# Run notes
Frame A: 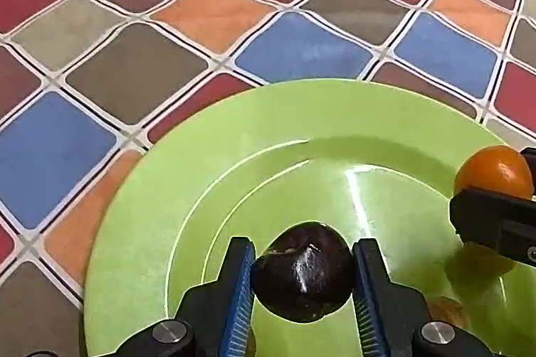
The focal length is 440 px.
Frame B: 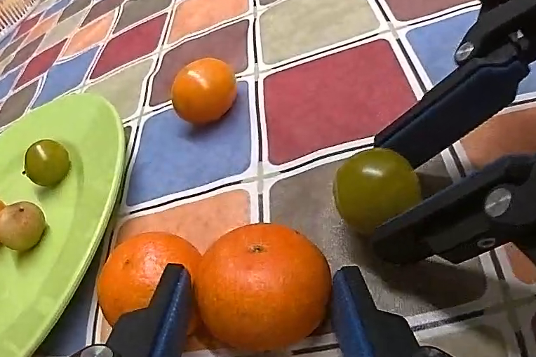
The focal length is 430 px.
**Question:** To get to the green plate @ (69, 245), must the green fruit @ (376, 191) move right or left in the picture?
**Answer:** left

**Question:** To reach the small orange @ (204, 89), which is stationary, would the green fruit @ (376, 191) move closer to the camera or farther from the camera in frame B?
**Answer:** farther

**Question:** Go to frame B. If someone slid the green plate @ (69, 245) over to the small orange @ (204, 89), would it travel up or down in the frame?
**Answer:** up

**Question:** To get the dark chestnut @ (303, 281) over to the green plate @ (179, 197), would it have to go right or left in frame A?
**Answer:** left

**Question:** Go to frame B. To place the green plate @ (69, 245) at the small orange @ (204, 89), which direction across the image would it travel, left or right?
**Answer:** right

